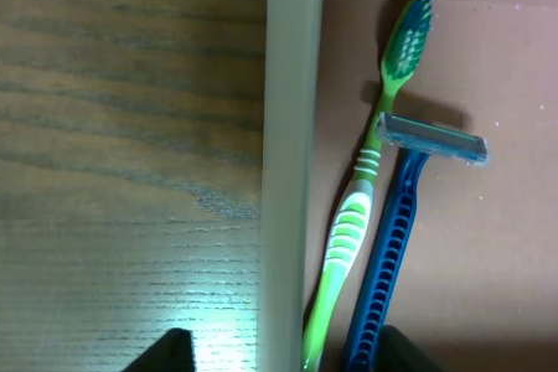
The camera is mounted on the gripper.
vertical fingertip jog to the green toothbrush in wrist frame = up: 6.7 cm
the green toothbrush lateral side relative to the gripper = right
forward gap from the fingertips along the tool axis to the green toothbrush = 8.8 cm
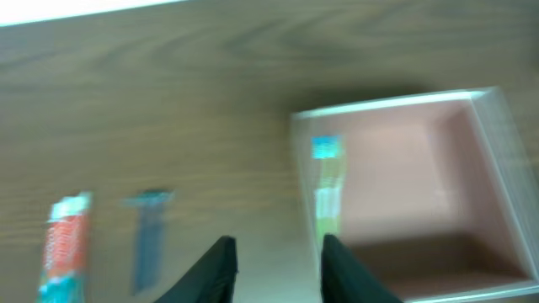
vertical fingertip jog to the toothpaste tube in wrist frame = down: 18.2 cm
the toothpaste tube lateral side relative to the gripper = left
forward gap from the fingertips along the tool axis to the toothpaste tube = 17.1 cm
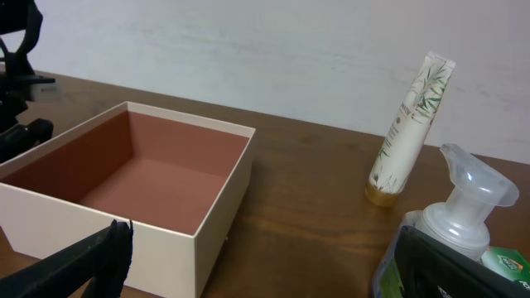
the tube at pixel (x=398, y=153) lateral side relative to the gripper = right
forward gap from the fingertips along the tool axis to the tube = 23.2 cm
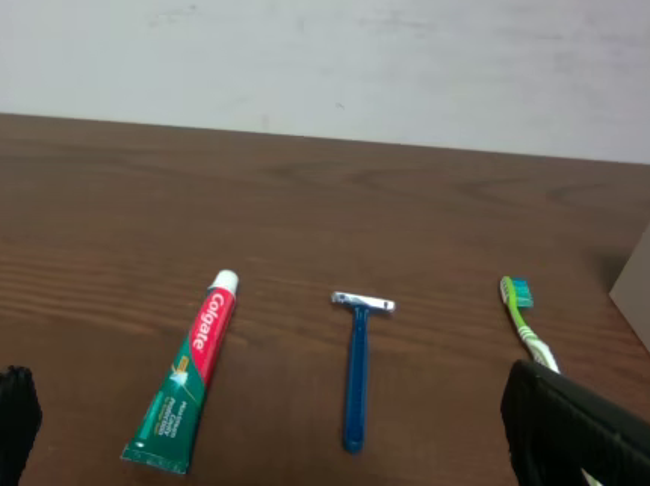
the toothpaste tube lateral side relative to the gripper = left
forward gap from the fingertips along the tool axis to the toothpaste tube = 10.3 cm
